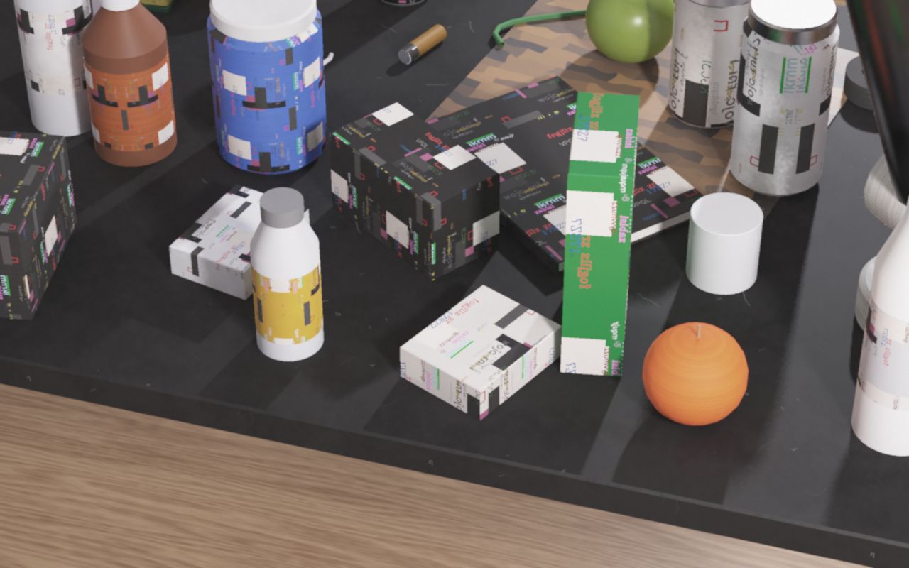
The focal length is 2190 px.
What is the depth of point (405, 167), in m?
1.62
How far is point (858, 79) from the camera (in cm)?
179.5
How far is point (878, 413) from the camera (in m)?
1.46
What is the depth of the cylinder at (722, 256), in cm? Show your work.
Actual size ≈ 7.5 cm
Opposite edges: (719, 294), (728, 193)
Apparent size = √((728 - 719)² + (294 - 193)²) = 101 px
Depth = focal length · actual size / apparent size = 2190 · 7.5 / 101 = 162.6 cm
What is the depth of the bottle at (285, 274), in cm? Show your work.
Actual size ≈ 4.7 cm
Opposite edges: (252, 276), (319, 272)
Apparent size = √((319 - 252)² + (276 - 272)²) = 67 px
Depth = focal length · actual size / apparent size = 2190 · 4.7 / 67 = 153.6 cm
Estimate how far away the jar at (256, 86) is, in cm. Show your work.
Actual size ≈ 8.6 cm
Opposite edges: (212, 88), (324, 83)
Apparent size = √((324 - 212)² + (88 - 83)²) = 112 px
Depth = focal length · actual size / apparent size = 2190 · 8.6 / 112 = 168.2 cm
